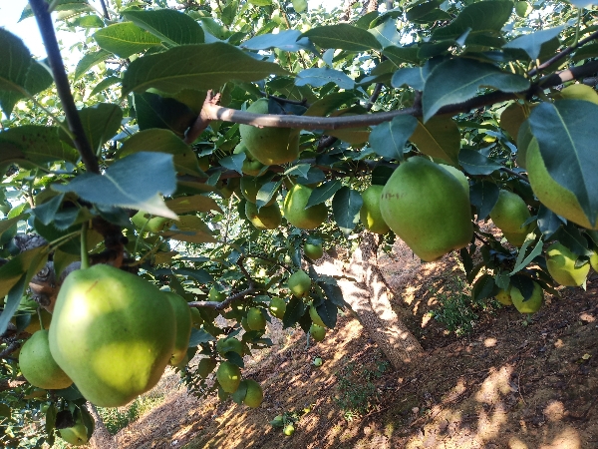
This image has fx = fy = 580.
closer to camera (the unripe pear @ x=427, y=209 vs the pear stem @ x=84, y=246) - the pear stem
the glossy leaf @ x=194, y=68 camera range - 0.441 m
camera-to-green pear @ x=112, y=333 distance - 0.365 m
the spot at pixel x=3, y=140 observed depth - 0.430 m
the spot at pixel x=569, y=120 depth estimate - 0.378 m
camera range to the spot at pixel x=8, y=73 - 0.424 m
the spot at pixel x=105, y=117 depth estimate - 0.435 m
